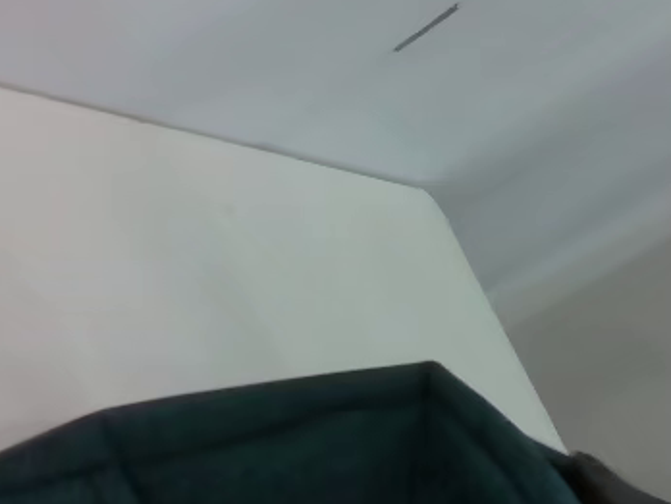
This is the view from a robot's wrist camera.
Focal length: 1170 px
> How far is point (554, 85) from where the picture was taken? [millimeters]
~807 mm
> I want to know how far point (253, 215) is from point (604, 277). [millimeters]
~931 mm
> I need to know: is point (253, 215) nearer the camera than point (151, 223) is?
No
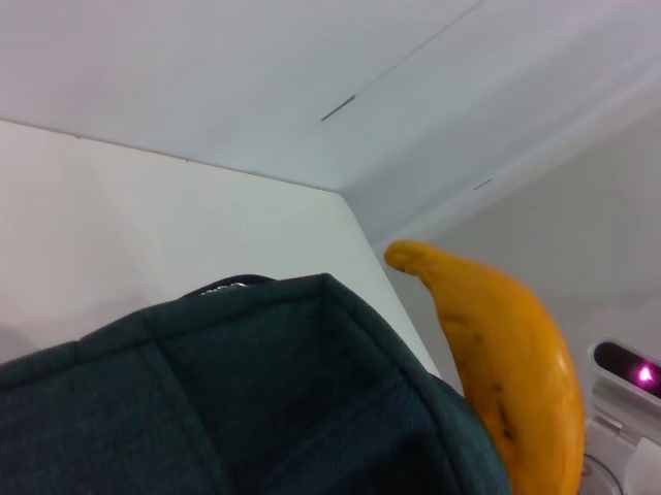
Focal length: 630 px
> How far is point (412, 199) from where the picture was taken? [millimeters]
~1101 mm
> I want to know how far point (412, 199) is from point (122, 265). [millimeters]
~724 mm
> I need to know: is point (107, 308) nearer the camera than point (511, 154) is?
Yes
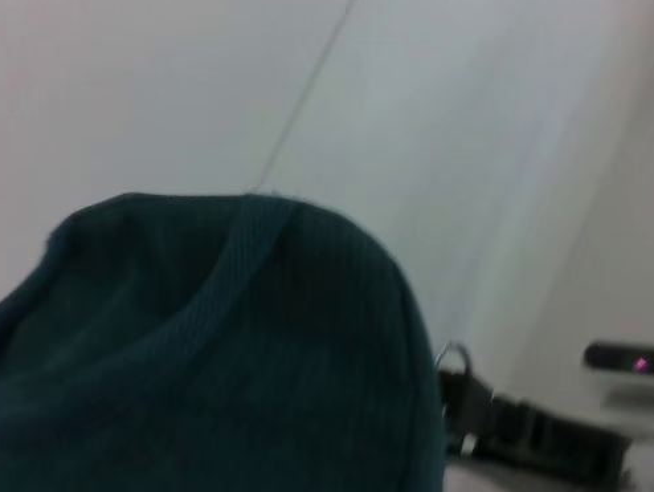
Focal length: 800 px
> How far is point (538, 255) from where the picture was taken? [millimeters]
~1370 mm
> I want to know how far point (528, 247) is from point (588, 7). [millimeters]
~378 mm
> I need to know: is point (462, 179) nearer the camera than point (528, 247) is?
Yes
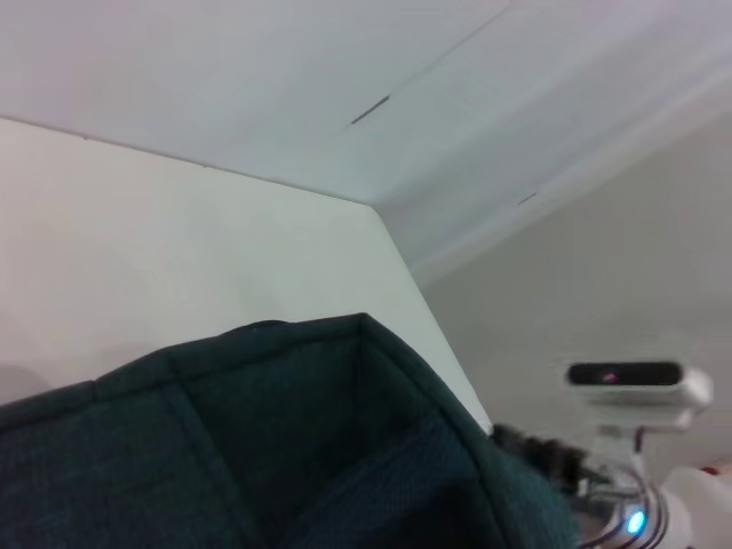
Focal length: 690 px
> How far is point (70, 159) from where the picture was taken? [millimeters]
~457 mm
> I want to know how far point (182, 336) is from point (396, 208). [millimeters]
~541 mm
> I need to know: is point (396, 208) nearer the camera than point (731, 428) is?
Yes
